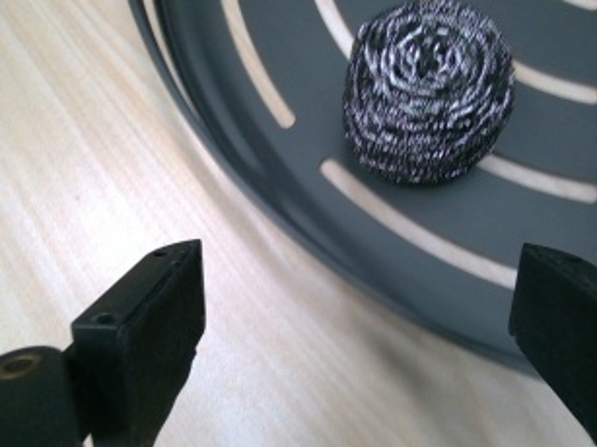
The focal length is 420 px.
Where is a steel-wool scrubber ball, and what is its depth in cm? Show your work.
Pixel: (428, 90)
Opposite edges: (345, 92), (514, 92)
Apparent size = 514 - 345 = 169 px
True size ~ 5.5 cm
Depth = focal length * true size / apparent size = 420 * 5.5 / 169 = 13.7 cm
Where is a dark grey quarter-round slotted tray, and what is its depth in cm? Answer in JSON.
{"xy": [586, 234], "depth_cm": 15.8}
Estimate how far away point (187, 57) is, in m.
0.185
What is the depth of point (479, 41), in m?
0.134
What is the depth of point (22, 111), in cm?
19.5
